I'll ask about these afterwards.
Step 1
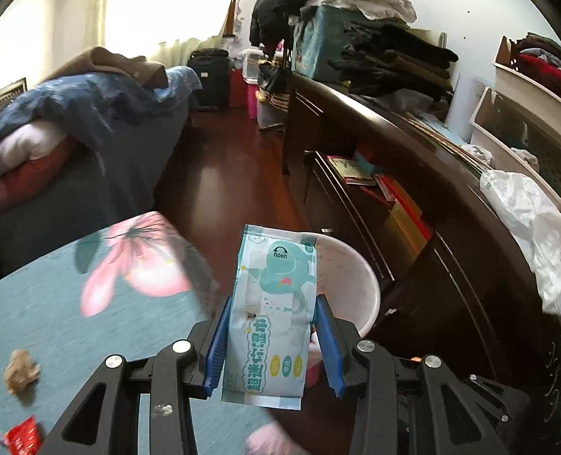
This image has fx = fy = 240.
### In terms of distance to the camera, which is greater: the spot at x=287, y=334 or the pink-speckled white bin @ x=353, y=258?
the pink-speckled white bin @ x=353, y=258

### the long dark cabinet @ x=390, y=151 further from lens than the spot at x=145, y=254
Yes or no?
yes

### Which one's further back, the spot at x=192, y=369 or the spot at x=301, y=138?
the spot at x=301, y=138

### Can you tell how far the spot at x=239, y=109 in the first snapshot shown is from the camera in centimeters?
239.6 cm

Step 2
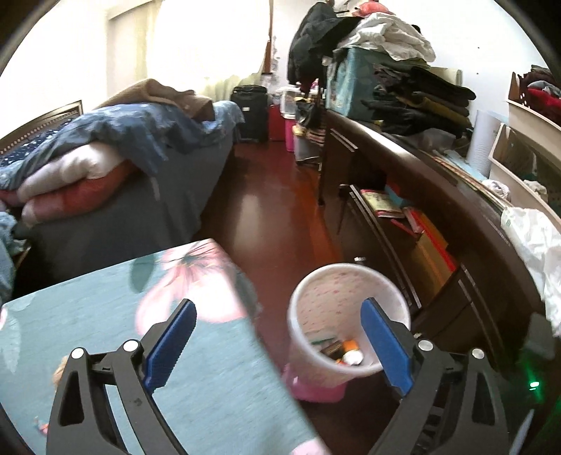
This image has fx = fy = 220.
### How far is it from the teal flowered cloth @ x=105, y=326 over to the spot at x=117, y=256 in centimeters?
34.2 cm

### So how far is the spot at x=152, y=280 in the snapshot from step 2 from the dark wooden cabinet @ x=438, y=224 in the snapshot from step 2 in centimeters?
51.8 cm

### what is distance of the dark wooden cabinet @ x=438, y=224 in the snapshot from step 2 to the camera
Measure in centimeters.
34.5 cm

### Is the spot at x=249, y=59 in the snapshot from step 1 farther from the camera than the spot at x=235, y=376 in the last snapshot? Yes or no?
yes

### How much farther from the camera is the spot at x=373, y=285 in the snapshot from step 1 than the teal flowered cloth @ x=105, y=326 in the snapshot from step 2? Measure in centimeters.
16.1 cm

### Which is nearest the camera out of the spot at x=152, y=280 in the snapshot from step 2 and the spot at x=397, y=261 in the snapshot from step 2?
the spot at x=152, y=280 in the snapshot from step 2

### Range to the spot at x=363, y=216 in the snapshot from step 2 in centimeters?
71.8 cm

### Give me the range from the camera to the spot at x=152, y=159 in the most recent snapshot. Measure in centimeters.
40.6 cm

